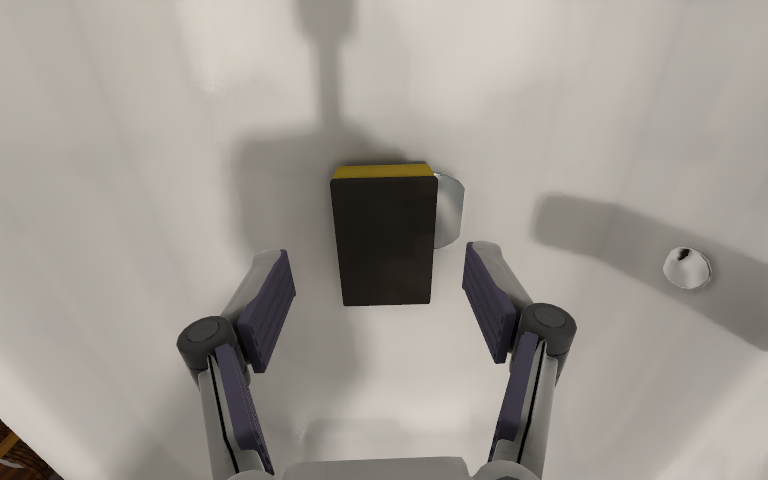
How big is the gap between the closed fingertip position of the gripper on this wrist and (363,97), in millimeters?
109

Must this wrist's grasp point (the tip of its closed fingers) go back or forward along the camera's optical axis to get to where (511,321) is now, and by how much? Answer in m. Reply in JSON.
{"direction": "back", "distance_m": 0.036}

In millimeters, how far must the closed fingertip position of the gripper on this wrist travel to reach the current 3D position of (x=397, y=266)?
67

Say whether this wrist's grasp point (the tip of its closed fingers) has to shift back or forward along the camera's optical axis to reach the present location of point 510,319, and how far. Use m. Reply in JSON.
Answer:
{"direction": "back", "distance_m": 0.036}

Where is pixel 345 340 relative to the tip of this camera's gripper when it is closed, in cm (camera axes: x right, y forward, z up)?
(-3.1, 13.9, -7.0)

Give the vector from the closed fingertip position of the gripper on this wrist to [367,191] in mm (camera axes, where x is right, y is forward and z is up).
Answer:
(-7, 41, 43)

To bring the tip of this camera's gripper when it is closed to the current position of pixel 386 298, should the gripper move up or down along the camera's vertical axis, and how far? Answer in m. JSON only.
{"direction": "down", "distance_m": 0.023}

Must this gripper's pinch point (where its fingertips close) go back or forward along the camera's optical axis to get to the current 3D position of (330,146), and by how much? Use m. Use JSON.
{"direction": "forward", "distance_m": 0.061}

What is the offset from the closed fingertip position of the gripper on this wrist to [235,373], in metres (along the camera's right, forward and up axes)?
(-0.036, -0.053, -0.018)

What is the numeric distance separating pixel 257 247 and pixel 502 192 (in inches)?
6.74

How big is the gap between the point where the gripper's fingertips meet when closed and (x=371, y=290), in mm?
78

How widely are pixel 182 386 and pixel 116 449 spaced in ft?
0.14

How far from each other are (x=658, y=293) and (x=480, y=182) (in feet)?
0.38

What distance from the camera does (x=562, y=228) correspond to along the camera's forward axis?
0.21 metres

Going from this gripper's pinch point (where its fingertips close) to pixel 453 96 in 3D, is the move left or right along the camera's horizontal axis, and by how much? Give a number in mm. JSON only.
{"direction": "right", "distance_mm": 42}

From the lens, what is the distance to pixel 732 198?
0.14m

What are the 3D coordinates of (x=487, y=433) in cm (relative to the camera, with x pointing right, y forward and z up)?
(9.5, 29.3, -17.8)

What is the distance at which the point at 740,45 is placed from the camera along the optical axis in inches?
4.96

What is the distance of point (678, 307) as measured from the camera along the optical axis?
0.17 m

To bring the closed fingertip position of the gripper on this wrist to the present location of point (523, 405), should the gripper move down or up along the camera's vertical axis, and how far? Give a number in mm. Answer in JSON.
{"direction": "down", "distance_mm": 21}
